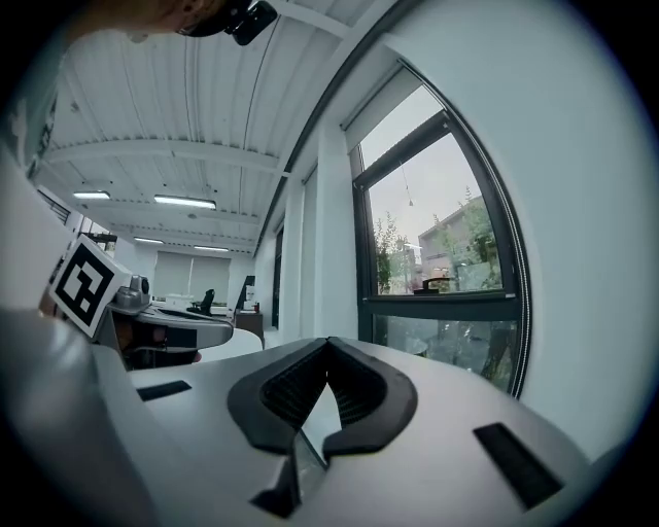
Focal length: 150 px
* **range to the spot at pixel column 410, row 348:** 28 inches
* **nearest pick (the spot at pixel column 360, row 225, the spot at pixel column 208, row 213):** the spot at pixel column 360, row 225
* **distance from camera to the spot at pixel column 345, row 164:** 42 inches
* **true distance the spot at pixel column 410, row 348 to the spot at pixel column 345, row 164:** 51 inches
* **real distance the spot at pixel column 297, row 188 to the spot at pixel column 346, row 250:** 55 inches
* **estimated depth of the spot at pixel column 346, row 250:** 36 inches
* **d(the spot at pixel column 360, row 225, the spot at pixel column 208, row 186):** 113 inches
